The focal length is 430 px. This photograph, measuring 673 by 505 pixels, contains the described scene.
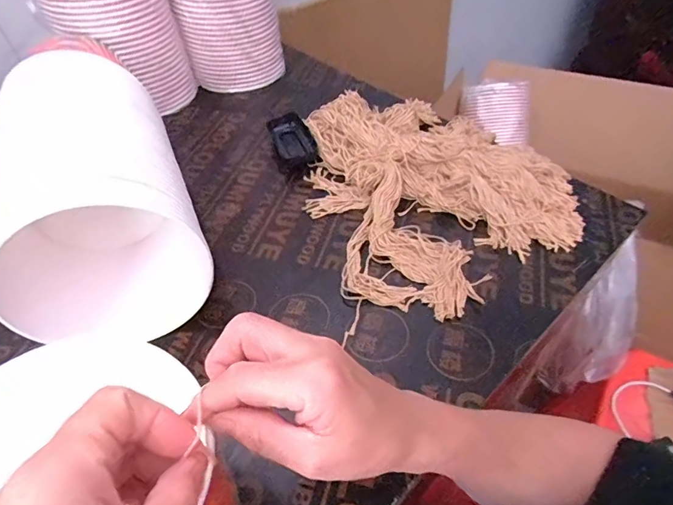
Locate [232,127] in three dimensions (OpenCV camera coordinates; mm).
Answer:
(-165, -197, 714)

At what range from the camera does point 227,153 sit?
2.168ft

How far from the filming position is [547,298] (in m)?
0.436

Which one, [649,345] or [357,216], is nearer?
[357,216]

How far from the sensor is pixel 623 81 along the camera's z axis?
1.078m

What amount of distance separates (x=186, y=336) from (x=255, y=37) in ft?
1.757

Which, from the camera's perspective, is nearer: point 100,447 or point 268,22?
point 100,447

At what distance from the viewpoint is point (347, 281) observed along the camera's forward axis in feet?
1.527

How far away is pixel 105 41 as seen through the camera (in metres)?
0.657

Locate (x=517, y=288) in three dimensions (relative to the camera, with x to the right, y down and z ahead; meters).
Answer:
(0.195, 0.039, 0.449)

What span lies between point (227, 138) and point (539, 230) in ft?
1.568

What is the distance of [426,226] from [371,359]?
203 millimetres

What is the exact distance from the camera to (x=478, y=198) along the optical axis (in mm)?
513

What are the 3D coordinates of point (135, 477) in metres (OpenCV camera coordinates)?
(-0.096, 0.108, 0.206)

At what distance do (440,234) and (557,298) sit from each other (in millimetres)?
152

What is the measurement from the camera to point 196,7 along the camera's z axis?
69.0cm

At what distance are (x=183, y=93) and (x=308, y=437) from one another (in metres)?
0.684

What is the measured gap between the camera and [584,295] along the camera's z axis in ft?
2.042

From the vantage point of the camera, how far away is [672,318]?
724 millimetres

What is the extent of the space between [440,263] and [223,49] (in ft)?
1.746

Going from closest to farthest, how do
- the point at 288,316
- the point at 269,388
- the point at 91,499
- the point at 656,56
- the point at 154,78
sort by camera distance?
the point at 91,499
the point at 269,388
the point at 288,316
the point at 154,78
the point at 656,56

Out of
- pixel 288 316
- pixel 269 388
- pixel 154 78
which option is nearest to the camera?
pixel 269 388

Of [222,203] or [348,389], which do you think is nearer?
[348,389]
